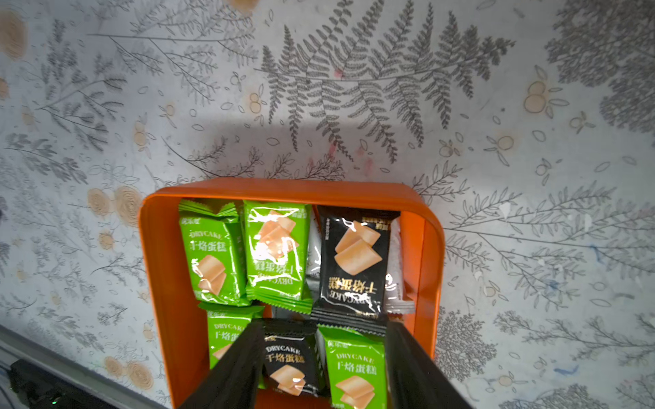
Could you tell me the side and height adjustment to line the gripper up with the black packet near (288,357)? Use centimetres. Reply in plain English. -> 2.8cm to the left and 8.8cm down.
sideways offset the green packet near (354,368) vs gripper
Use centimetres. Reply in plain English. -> 2.1cm to the right, more or less.
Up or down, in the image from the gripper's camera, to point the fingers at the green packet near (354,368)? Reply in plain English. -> Looks like down.
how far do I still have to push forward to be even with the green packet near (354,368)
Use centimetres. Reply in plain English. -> It's 3.8cm.
